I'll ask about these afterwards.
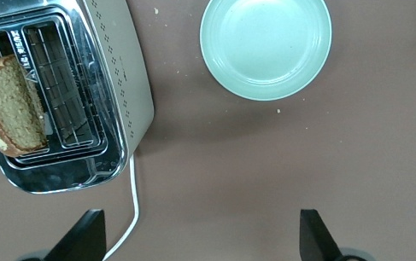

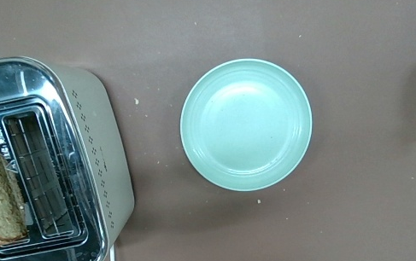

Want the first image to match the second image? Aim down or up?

Up.

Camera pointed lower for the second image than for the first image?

No.

